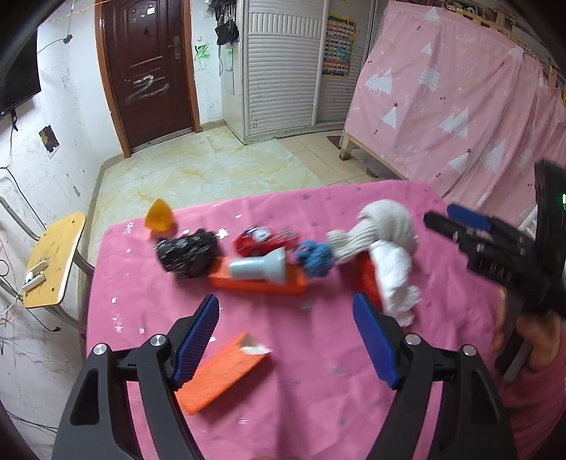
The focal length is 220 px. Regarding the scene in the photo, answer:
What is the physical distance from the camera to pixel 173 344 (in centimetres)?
7.0

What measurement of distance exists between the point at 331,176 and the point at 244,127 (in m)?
0.87

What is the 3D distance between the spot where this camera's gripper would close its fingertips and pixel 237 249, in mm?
79

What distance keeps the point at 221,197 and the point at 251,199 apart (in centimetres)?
118.4

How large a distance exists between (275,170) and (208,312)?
161.8 centimetres

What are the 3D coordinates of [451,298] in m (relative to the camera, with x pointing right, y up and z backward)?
(0.217, -0.074, -0.214)

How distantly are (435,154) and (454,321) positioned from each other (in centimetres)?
127.1

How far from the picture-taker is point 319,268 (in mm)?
192

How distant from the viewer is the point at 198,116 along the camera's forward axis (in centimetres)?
190.1

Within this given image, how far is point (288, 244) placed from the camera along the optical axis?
195 mm

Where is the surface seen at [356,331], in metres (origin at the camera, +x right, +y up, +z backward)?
(0.070, -0.089, -0.192)

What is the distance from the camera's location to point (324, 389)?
157mm

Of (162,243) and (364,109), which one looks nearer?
(162,243)

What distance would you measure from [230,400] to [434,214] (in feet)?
0.80

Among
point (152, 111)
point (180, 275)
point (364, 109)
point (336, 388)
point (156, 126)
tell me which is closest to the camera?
point (336, 388)

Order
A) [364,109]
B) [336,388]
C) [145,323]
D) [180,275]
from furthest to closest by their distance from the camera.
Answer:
[364,109], [180,275], [145,323], [336,388]

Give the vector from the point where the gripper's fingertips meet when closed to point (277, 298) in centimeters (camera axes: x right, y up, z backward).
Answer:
(-0.6, -2.2, -8.1)

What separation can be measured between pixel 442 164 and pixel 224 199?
1.42 metres

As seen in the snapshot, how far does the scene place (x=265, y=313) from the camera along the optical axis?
0.20 meters

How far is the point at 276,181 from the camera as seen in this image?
152.3cm

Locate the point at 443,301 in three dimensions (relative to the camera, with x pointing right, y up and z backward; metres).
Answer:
(0.200, -0.076, -0.213)

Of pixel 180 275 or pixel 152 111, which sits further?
pixel 152 111

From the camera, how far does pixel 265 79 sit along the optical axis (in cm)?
141.0

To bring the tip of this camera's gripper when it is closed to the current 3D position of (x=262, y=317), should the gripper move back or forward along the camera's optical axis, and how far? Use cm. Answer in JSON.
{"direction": "forward", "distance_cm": 6.8}

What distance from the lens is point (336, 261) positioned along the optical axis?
0.19m

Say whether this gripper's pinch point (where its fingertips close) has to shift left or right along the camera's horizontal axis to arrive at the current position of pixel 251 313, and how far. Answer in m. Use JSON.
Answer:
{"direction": "left", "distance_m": 0.032}

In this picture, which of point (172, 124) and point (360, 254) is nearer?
point (360, 254)
